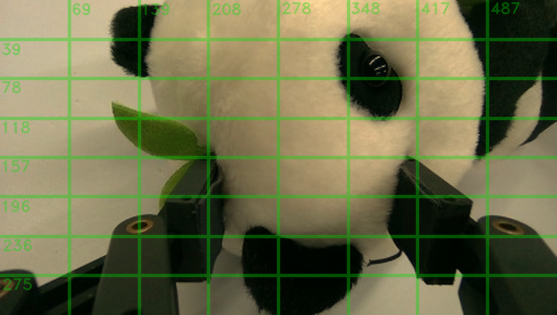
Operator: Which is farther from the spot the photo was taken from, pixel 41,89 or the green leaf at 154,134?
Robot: pixel 41,89
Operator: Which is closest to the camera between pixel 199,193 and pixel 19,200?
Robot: pixel 199,193
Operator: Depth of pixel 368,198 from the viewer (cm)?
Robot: 8.5
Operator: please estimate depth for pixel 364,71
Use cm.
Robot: 9.6
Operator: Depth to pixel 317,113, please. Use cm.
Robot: 9.2
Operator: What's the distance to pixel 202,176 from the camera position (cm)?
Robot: 8.1
